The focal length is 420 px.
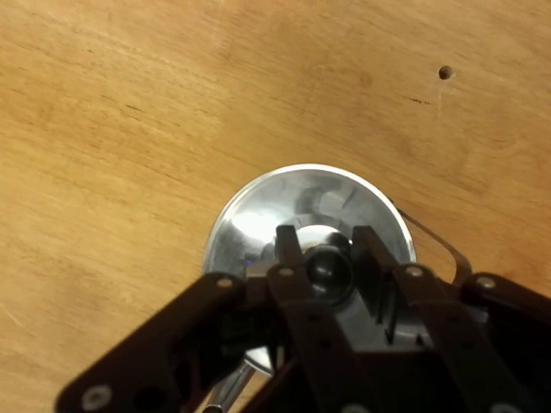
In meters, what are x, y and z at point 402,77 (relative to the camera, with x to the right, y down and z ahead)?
(0.087, -0.089, 0.297)

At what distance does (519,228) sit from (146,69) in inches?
11.20

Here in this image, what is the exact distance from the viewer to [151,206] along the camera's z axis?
29.0cm

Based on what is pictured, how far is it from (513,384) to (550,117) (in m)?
0.29

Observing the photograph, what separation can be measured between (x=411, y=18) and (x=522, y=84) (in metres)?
0.09

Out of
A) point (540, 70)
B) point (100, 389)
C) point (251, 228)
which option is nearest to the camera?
point (100, 389)

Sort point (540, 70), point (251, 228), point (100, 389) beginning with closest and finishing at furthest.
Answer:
point (100, 389), point (251, 228), point (540, 70)

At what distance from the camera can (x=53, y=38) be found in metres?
0.28

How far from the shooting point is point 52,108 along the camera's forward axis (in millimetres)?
281

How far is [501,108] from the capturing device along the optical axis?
0.30 m

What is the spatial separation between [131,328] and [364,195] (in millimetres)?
198

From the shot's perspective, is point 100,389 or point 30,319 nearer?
point 100,389

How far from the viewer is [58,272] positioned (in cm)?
28.8

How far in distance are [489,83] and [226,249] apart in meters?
0.23

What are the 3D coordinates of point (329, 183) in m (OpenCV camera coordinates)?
(0.024, -0.010, 0.191)

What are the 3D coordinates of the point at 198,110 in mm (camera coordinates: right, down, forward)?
(-53, -66, 288)

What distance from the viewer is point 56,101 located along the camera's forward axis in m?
0.28

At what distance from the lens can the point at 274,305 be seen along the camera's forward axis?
4.23 inches

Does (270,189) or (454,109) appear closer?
(270,189)

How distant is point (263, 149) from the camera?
0.29 m

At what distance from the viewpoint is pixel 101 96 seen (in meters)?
0.28

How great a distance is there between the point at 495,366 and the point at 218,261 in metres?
0.12

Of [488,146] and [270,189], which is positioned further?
[488,146]
